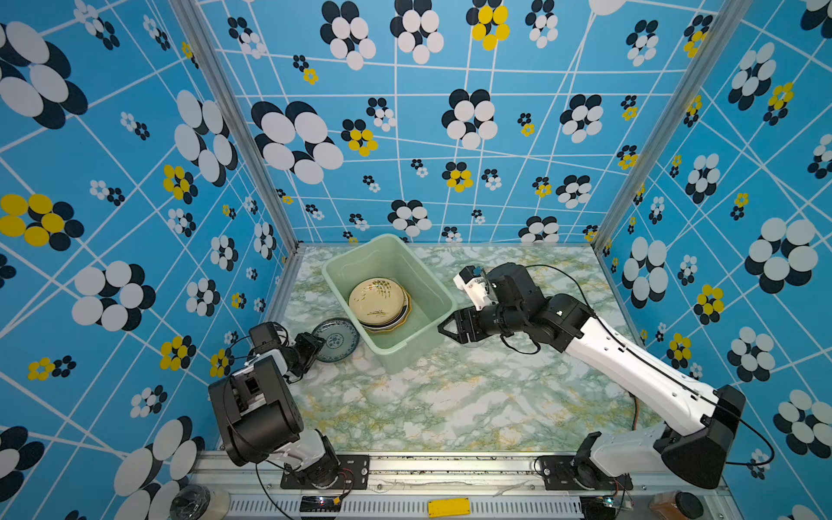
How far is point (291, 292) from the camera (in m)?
1.098
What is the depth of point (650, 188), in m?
0.983
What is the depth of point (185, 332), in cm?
72.4
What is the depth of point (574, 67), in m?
0.810
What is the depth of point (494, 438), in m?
0.802
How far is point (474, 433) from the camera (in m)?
0.812
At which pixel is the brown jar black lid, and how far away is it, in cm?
(672, 505), 64.4 cm
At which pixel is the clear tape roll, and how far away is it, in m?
(194, 501), 0.628 m
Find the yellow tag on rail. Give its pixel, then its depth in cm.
(449, 508), 70.2 cm
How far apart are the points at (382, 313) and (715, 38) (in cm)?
106.7
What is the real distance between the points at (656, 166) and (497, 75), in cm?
55.5
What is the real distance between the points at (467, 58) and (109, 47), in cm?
71.0
